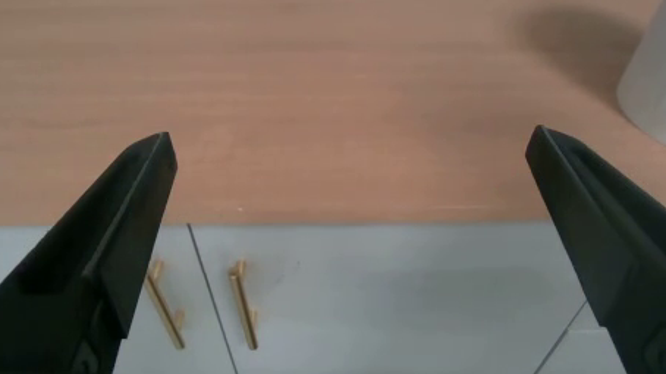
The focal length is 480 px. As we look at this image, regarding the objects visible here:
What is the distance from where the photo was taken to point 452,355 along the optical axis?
2.124 feet

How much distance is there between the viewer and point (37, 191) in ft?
1.29

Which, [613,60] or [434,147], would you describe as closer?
[434,147]

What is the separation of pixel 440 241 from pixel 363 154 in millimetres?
102

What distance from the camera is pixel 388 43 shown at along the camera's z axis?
573 millimetres

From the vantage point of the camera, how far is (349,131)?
1.494ft

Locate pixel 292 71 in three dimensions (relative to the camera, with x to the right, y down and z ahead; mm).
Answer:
(-45, -130, 527)

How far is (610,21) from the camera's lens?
629 millimetres

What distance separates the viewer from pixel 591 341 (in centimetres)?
62.7

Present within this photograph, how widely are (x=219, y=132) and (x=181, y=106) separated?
0.205 feet

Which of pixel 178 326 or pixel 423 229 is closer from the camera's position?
pixel 423 229

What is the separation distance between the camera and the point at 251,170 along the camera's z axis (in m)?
0.42

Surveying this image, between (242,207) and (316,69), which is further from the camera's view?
(316,69)

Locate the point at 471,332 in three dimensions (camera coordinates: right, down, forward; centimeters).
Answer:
(16.8, 17.6, 58.8)

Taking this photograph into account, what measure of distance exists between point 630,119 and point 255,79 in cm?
38.5

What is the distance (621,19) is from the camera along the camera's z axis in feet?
2.06

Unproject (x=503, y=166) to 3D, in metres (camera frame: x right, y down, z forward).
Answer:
(0.151, -0.018, 0.425)

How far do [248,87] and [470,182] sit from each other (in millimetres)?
249

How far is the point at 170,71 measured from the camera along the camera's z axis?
52.3 centimetres

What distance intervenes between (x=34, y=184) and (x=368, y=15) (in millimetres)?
441

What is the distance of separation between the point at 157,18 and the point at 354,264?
0.42 m
